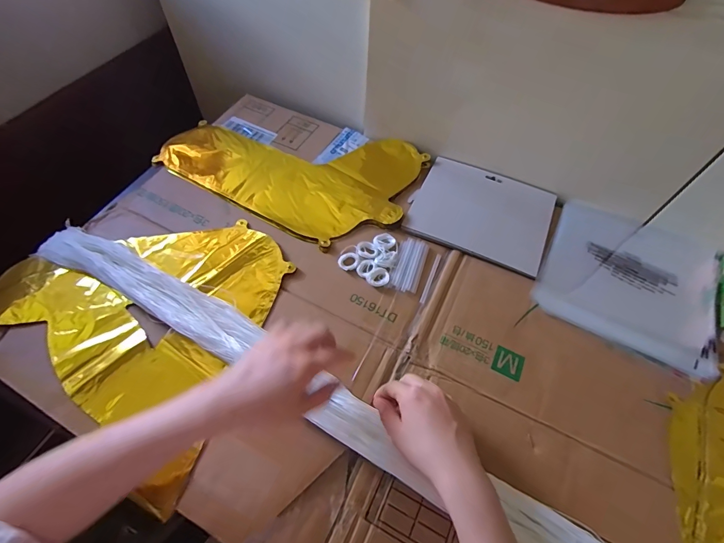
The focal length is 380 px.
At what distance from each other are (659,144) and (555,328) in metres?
0.334

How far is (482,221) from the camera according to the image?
0.573 metres

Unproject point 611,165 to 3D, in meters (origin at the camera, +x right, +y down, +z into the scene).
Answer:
(0.394, -0.168, 0.618)

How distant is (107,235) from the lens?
536 millimetres

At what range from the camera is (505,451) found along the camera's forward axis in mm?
420

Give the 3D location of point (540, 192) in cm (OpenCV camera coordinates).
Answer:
(27.9, -12.5, 61.0)

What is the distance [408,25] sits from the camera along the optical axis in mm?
587

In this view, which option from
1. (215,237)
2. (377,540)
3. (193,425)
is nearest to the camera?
(193,425)

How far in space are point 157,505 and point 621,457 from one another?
47.7cm

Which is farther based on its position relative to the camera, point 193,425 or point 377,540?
point 377,540

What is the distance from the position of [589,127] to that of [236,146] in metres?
0.578

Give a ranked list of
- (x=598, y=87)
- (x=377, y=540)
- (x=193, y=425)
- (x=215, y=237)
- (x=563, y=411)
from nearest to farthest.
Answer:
1. (x=193, y=425)
2. (x=377, y=540)
3. (x=563, y=411)
4. (x=215, y=237)
5. (x=598, y=87)

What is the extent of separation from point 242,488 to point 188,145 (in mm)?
542

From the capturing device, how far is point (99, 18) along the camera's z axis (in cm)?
84.7

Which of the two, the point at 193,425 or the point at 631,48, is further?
the point at 631,48

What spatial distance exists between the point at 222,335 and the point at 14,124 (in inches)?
27.51

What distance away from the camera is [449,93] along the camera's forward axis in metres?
0.657

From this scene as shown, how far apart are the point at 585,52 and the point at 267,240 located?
0.558 m

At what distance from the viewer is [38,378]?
433 millimetres

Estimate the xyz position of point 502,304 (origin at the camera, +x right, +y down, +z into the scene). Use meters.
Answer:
(0.181, 0.042, 0.507)

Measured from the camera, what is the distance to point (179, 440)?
313 mm

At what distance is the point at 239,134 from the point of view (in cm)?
65.4
